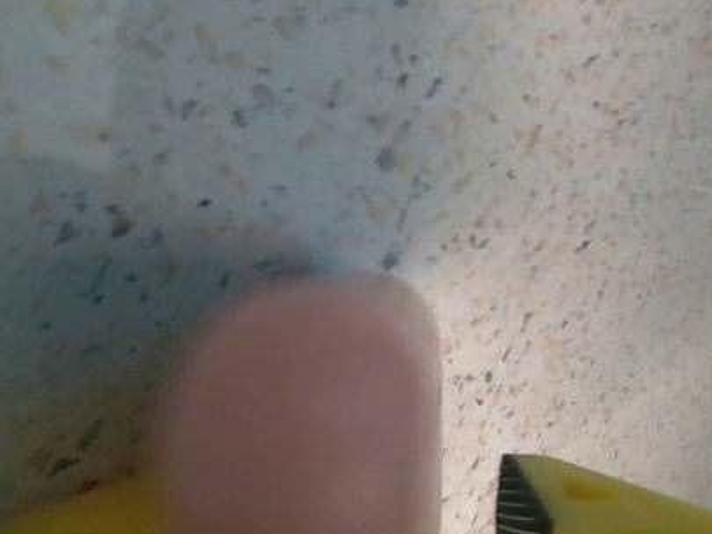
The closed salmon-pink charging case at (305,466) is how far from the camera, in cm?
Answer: Estimated at 8cm.
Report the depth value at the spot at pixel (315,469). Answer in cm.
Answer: Approximately 8cm.
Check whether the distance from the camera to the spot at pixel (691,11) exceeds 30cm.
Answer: No.
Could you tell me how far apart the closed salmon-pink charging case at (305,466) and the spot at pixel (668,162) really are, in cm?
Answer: ~16cm
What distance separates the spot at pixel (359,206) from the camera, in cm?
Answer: Looks like 10cm.
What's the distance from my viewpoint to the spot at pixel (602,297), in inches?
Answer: I'd estimate 7in.
